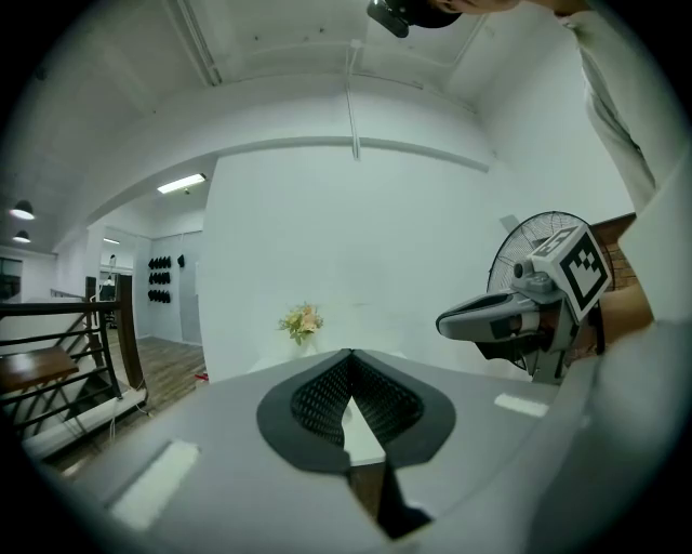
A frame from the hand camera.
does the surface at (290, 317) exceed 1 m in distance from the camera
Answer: Nope.
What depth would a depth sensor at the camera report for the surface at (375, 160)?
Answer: 0.98 m.
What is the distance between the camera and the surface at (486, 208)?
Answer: 1.06 m.
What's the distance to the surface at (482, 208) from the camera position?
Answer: 1.06 m.
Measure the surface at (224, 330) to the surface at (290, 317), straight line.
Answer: 0.56 m.
